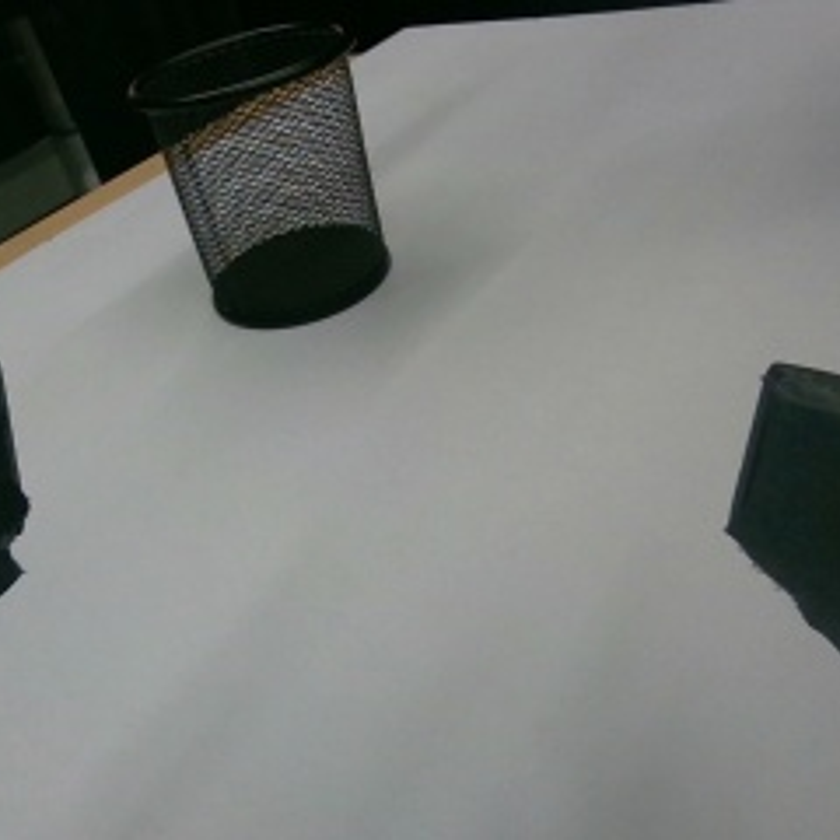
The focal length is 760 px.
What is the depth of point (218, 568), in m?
0.226
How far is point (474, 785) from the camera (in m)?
0.159
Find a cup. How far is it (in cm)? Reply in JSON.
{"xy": [246, 103], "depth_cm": 26.8}
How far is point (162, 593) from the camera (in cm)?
22.3
